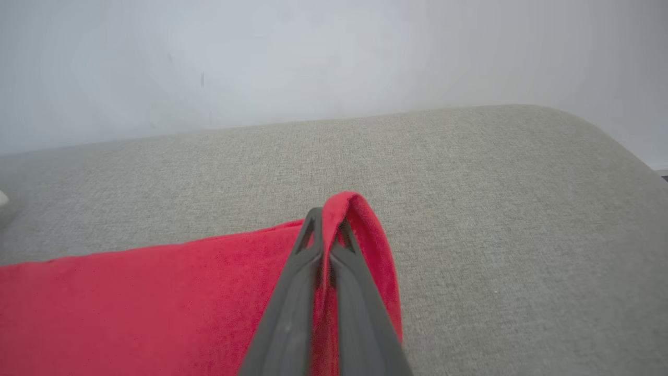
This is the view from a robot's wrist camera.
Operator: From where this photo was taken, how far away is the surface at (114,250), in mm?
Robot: 170mm.
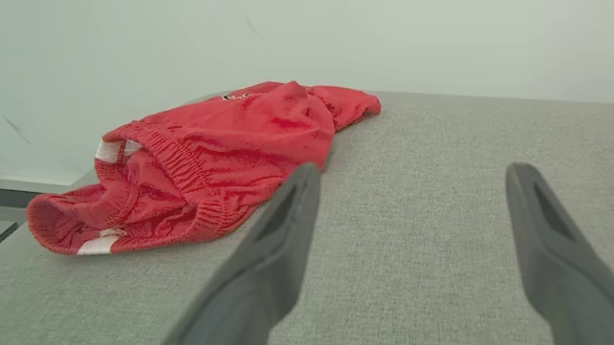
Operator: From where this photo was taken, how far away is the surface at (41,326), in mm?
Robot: 274mm.
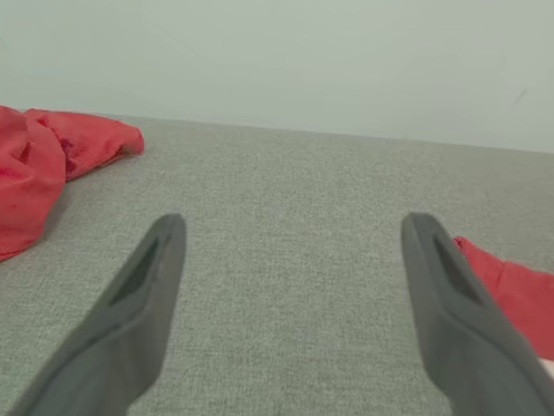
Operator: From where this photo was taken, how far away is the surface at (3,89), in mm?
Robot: 602mm.
